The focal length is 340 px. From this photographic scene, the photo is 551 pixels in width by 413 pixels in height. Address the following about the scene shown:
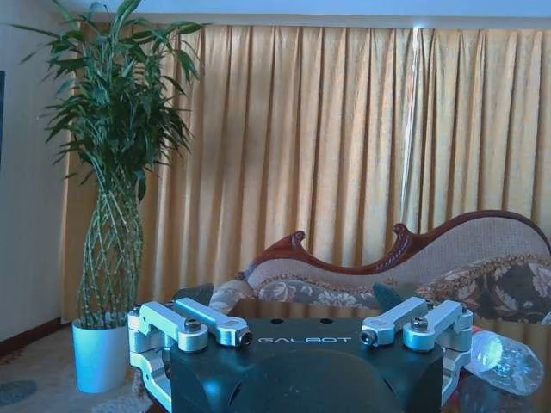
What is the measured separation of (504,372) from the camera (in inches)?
15.96

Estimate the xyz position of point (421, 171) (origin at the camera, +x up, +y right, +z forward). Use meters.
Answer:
(0.277, 1.023, 2.397)

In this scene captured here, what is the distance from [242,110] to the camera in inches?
98.22

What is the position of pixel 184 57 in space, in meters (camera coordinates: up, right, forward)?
(0.923, -0.555, 2.026)

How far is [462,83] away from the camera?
239.6 cm

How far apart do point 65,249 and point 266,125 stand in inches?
70.28

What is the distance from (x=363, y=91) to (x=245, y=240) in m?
1.371

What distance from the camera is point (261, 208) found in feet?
8.220

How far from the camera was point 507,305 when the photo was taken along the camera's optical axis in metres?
1.531

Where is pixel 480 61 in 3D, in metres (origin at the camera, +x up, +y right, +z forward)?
(1.061, 1.447, 2.389)

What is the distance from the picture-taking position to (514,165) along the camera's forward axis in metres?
2.362

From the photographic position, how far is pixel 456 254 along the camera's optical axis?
1785mm

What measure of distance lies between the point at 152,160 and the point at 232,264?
1070 millimetres

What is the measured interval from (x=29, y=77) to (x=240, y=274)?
187.6 centimetres

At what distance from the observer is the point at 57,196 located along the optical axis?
247.5 centimetres

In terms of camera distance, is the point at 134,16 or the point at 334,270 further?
the point at 134,16

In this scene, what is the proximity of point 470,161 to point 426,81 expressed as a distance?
2.125 ft

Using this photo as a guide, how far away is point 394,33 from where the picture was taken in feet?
7.866

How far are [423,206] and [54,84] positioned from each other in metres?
2.745

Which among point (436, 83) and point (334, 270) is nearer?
point (334, 270)

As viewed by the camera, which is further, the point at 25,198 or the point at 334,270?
the point at 25,198
